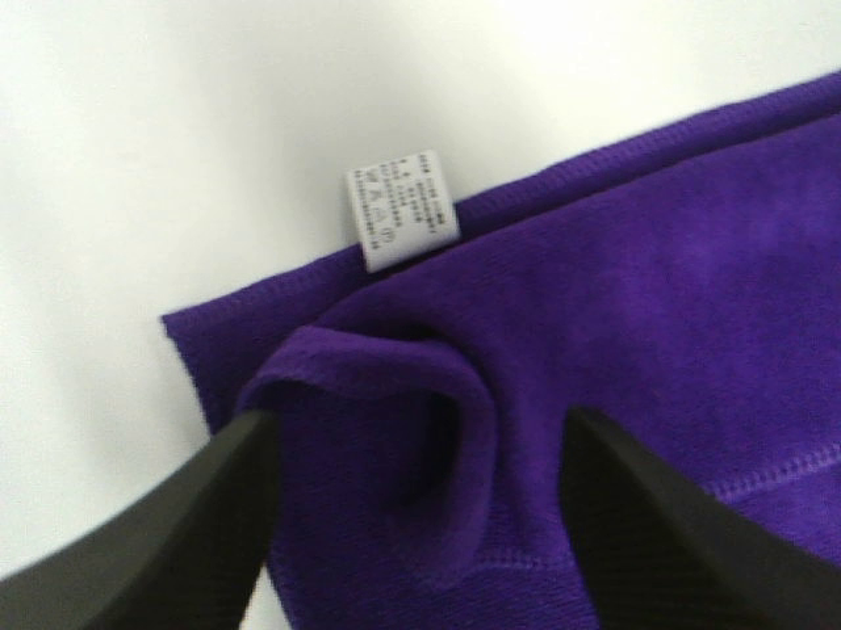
Query: Where does the towel located at (631, 330) sit relative to the end effector, in its frame, along all three axes (millimetres)? A rough figure will do.
Result: 57 mm right / 1 mm up / 54 mm forward
